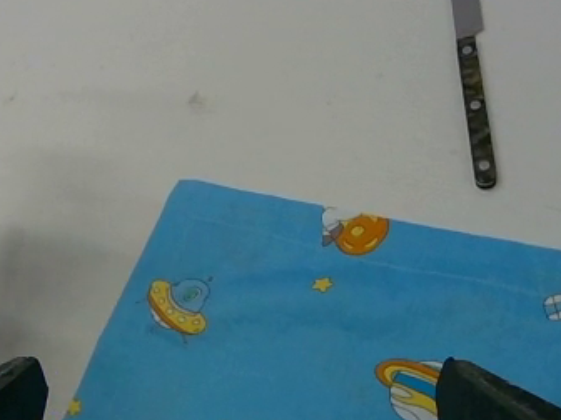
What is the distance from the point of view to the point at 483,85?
0.440m

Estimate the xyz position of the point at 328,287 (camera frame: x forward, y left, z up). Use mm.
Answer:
(398, -28, -47)

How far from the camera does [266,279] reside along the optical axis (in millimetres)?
414

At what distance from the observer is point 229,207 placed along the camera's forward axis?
452mm

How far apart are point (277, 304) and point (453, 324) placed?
104 millimetres

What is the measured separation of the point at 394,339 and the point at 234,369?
0.097m

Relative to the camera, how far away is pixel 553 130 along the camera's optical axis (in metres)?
0.409

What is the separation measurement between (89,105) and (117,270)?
166 millimetres

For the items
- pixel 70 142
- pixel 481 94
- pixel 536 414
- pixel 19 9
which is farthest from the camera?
pixel 19 9

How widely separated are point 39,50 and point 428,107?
368 millimetres

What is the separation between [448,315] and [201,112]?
0.806 feet

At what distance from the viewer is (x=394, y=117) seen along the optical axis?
0.450m

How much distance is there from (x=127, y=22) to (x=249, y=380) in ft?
1.164

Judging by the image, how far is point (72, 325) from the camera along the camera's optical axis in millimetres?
443

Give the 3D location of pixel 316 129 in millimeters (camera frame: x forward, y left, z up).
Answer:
(465, -24, 55)

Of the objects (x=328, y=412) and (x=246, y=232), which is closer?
(x=328, y=412)

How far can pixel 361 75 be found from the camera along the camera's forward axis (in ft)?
1.561

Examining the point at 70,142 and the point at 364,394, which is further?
the point at 70,142

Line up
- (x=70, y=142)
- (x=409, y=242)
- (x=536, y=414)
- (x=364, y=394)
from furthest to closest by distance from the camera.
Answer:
(x=70, y=142), (x=409, y=242), (x=364, y=394), (x=536, y=414)

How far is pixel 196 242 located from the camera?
1.461 feet

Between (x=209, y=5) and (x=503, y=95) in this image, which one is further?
(x=209, y=5)

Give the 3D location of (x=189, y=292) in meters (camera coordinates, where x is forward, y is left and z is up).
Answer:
(0.427, 0.060, -0.054)

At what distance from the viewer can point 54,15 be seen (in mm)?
629
